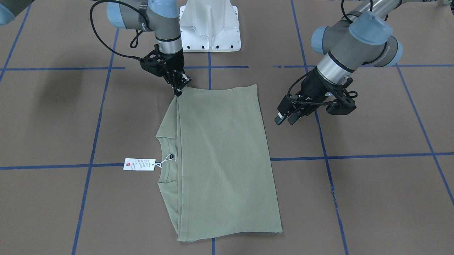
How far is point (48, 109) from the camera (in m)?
0.89
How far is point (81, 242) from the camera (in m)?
0.72
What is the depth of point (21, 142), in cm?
83.4
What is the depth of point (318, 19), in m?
1.14
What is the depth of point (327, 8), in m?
1.18
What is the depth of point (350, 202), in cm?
79.5
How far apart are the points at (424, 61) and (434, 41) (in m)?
0.16
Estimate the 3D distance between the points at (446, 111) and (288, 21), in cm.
74.2
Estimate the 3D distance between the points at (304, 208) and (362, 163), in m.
0.27
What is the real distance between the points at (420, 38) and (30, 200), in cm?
166.8
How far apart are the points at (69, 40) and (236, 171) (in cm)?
88.6
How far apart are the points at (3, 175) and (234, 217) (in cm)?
74.9
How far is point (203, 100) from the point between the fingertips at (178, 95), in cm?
9.4
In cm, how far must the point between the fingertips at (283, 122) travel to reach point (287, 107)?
9.9
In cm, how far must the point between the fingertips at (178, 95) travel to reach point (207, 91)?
11.1
